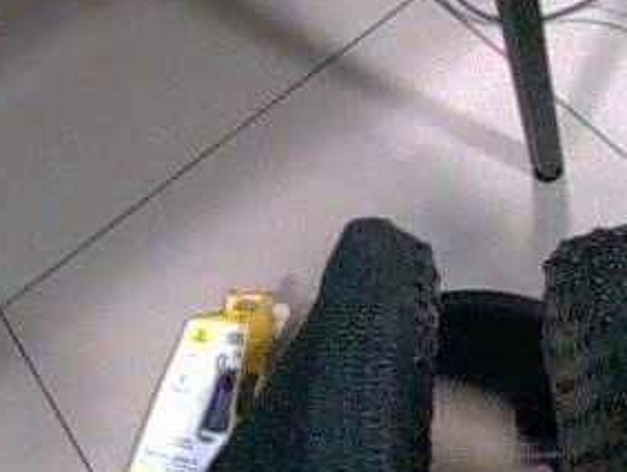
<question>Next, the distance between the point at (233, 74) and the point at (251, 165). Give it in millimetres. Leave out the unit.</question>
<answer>123</answer>
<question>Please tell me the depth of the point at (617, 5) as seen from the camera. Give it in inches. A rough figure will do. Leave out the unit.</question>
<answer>35</answer>
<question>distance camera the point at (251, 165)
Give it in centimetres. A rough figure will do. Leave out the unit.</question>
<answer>93</answer>
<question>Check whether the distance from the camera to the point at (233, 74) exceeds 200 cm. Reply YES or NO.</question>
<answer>NO</answer>
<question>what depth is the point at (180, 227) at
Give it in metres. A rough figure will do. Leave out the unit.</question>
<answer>0.92</answer>
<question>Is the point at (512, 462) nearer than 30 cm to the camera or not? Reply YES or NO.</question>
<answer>NO</answer>
